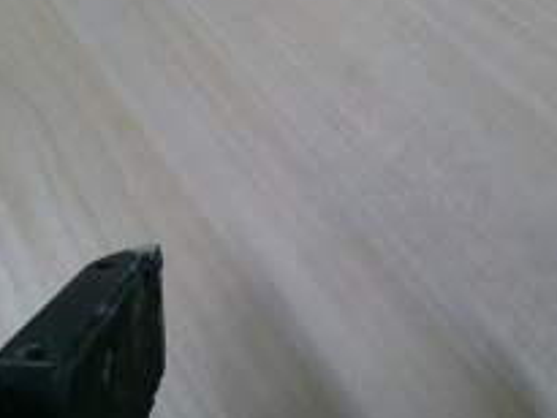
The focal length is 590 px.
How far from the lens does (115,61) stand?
0.175 m

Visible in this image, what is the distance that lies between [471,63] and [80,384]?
0.127 metres

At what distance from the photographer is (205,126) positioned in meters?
0.159

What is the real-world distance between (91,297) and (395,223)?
0.260 ft

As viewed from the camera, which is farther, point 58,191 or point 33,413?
point 58,191

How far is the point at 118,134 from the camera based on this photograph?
163 mm

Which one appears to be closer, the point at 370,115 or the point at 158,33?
the point at 370,115

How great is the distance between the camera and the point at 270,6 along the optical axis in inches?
6.85

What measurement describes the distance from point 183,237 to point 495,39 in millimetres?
96

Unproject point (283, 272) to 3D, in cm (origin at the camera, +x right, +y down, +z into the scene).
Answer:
(0.1, 1.5, 13.7)

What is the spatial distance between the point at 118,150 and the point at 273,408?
80 millimetres

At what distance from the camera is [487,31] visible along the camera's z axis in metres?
0.157

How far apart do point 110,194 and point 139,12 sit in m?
0.061

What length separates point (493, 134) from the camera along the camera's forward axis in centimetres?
14.3

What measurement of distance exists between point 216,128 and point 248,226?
0.031 meters

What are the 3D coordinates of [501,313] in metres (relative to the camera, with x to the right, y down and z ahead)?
(0.048, 0.023, 0.125)

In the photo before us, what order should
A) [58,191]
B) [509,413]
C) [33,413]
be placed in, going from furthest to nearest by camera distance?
[58,191] > [509,413] > [33,413]

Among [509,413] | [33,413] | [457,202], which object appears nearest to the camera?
[33,413]

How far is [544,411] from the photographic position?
11.5cm

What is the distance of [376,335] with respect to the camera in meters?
0.127

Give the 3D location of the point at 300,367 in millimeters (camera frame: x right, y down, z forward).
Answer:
(5, 35, 127)

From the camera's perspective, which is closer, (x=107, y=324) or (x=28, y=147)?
(x=107, y=324)

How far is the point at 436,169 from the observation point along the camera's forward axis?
14.2cm
